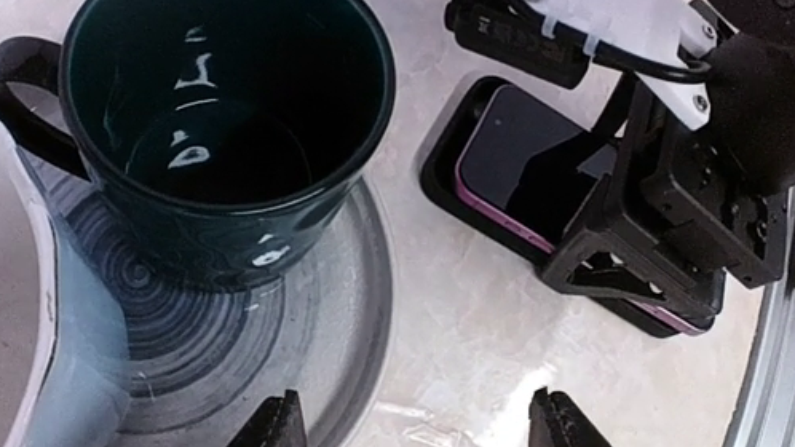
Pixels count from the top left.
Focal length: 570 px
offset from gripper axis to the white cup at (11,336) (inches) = left 5.2, then down 1.4
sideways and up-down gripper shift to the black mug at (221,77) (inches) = left 2.7, then up 0.8
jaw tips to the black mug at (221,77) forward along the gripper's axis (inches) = 5.0
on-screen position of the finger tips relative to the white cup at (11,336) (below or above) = below
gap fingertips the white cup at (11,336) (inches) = 5.6
